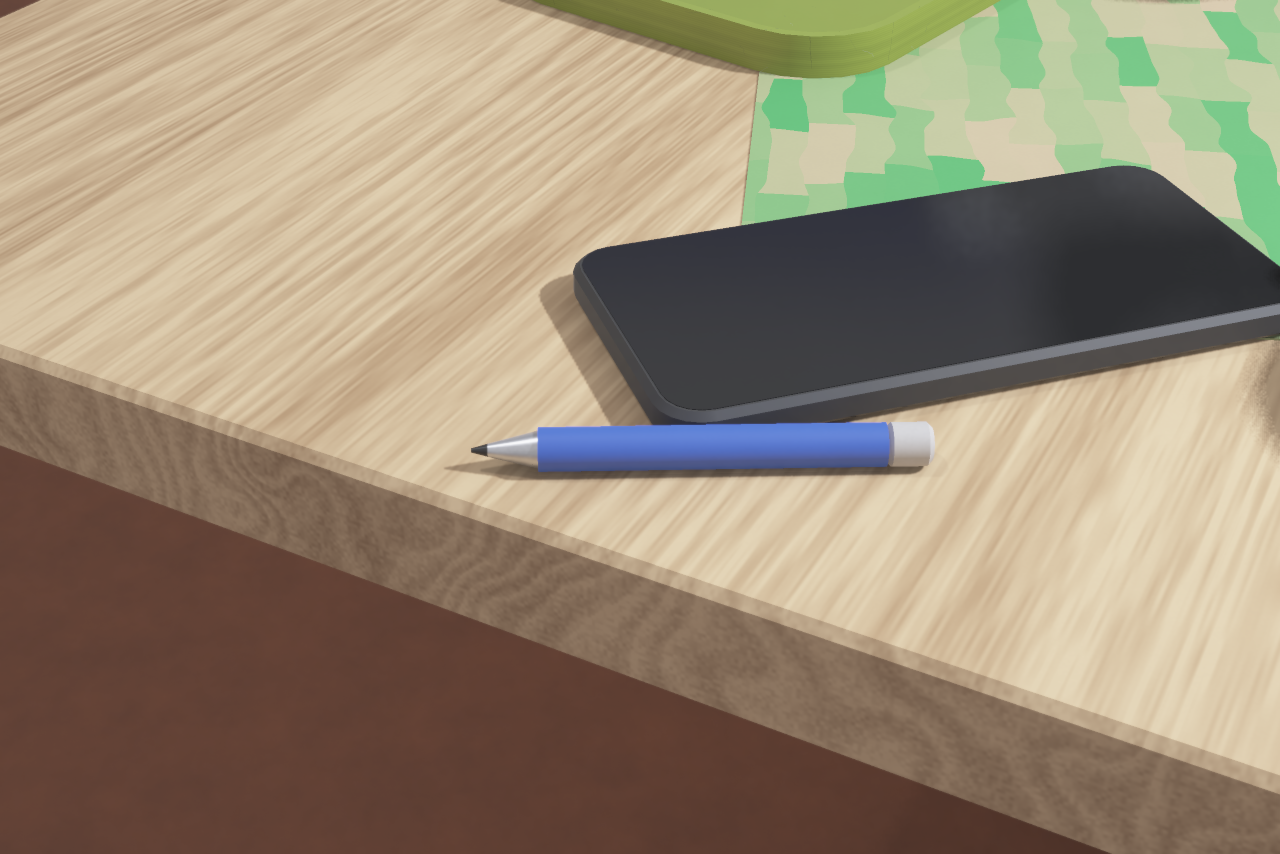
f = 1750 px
**Question:** I want to know how far pixel (1075, 300) is from the phone at (923, 298). Answer in centimetres. No need to be exact. Number only.
**Answer:** 3

**Question:** How far does the pen at (718, 446) lie from the point of view of this shot? Answer in centimetres. No need to be exact. Number only.
**Answer:** 34

**Question:** am i right that the phone at (923, 298) is further from camera than pixel (830, 198)
**Answer:** No

**Question:** Which is nearest the camera out of pixel (1075, 300) and pixel (1214, 740)?
**Answer:** pixel (1214, 740)

**Question:** Pixel (665, 0): how much farther than pixel (1265, 275)? Answer in centimetres. No need to be exact. Number only.
**Answer:** 12

